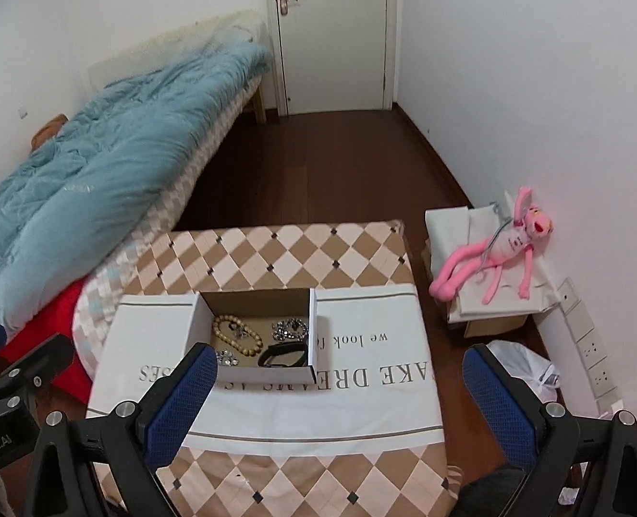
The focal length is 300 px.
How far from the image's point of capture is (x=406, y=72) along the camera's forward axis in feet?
5.766

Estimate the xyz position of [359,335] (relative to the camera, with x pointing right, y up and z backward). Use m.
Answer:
(0.061, -0.117, -0.440)

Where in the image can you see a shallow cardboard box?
[309, 315]

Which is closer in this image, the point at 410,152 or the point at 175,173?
the point at 175,173

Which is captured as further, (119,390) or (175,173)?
(175,173)

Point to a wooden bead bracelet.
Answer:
(242, 346)

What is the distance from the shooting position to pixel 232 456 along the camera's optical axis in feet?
1.059

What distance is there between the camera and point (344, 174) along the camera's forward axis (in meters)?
1.552

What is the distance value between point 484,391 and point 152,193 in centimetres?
77.4

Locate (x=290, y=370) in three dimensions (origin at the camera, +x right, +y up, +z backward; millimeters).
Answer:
(-35, -138, -348)

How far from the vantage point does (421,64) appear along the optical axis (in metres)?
1.452

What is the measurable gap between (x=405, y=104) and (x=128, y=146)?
6.318 ft

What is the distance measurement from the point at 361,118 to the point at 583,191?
185.6 cm

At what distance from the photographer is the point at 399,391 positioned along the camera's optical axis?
37.2 cm

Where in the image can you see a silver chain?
[290, 329]

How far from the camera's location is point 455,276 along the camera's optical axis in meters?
0.759

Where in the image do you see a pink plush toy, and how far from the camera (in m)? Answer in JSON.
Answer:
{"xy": [500, 247], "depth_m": 0.770}

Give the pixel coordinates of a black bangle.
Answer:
(284, 357)

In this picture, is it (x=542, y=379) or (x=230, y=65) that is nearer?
(x=542, y=379)

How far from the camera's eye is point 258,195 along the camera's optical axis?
58.18 inches

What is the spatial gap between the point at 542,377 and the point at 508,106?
0.865m

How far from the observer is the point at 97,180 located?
1.760 feet
